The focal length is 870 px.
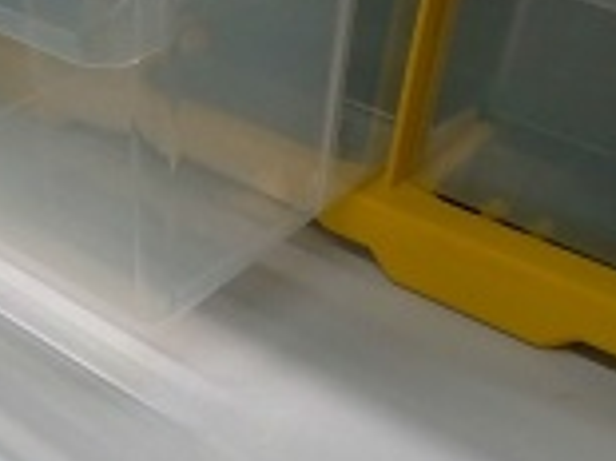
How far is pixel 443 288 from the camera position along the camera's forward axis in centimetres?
25.0

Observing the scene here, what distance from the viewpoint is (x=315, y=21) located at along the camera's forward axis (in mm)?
199

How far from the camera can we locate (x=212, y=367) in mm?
220

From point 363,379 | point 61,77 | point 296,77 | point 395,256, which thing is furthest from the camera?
point 395,256

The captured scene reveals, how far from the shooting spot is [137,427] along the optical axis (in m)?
0.199

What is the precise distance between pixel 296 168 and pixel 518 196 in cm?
6.7

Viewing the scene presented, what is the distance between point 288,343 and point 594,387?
3.21 inches

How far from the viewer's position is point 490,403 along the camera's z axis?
0.221 metres

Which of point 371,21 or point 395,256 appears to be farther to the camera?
point 395,256

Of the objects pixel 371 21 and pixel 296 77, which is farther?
pixel 371 21

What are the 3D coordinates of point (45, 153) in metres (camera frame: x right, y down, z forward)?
(-0.057, -0.017, 0.186)

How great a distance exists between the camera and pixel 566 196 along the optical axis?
0.238 meters

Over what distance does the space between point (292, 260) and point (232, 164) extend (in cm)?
7.8

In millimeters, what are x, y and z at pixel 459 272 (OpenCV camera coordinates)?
(42, 12, 245)

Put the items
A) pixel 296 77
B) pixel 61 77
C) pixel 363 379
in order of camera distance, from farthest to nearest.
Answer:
pixel 363 379
pixel 296 77
pixel 61 77

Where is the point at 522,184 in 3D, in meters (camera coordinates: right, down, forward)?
(0.058, -0.012, 0.244)

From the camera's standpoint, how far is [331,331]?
239 millimetres

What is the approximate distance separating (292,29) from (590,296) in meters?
0.103

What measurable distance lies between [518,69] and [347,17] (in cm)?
5.2

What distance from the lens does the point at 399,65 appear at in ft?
0.806

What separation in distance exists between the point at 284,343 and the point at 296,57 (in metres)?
0.077

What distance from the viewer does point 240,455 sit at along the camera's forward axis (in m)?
0.195
